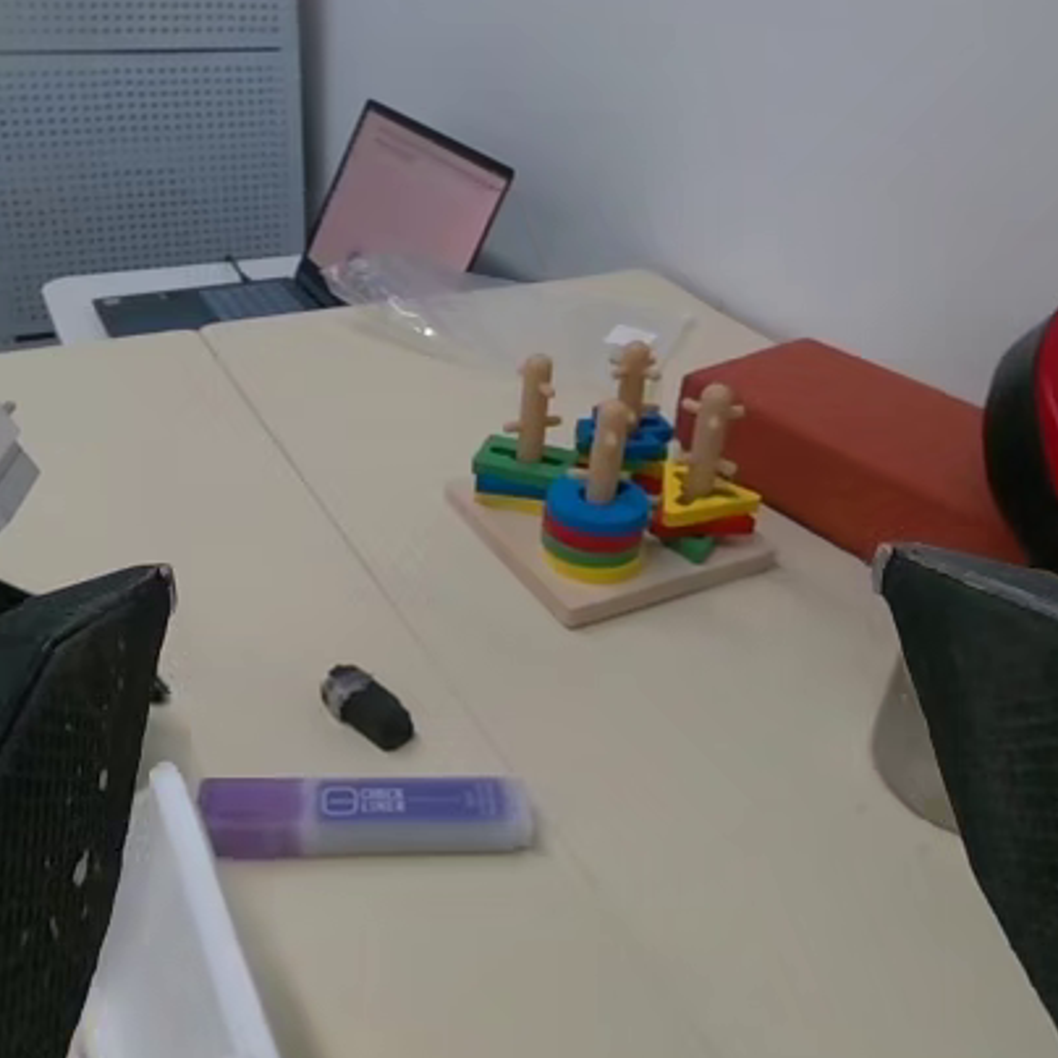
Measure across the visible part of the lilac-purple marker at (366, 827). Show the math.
True span ≈ 2.5 cm
Edges: (366, 779), (366, 855)
Apparent span = 855 − 779 = 76 px
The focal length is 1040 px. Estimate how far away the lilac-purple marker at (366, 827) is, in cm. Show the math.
Distance = focal length × true span ÷ apparent span = 1040 × 2.5 ÷ 76 = 34.2 cm
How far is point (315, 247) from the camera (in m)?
1.218
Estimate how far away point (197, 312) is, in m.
1.128
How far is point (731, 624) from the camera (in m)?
0.475
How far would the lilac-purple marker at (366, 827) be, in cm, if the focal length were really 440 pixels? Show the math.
Distance = focal length × true span ÷ apparent span = 440 × 2.5 ÷ 76 = 14.5 cm
